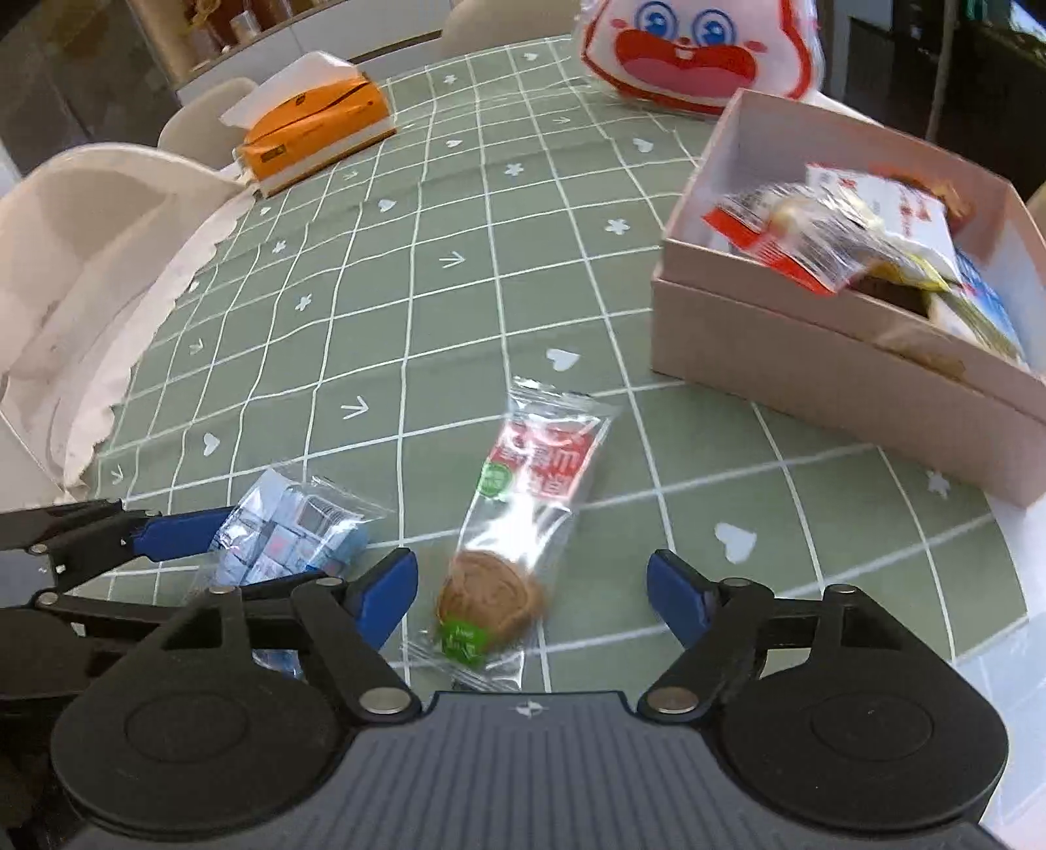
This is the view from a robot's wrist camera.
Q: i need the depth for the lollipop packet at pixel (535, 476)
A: About 6.9 in.
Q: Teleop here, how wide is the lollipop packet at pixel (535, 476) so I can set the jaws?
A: About 1.5 in.
